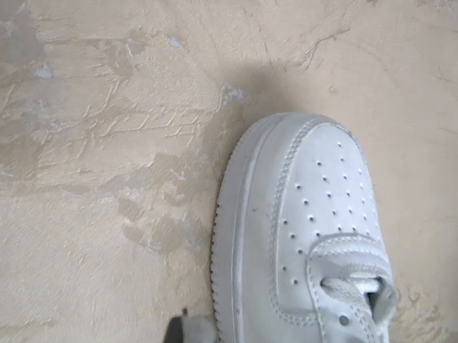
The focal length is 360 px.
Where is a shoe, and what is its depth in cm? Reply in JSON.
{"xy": [304, 295], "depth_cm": 15.8}
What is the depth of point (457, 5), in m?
0.354
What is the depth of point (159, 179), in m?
0.203
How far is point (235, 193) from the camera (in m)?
0.198
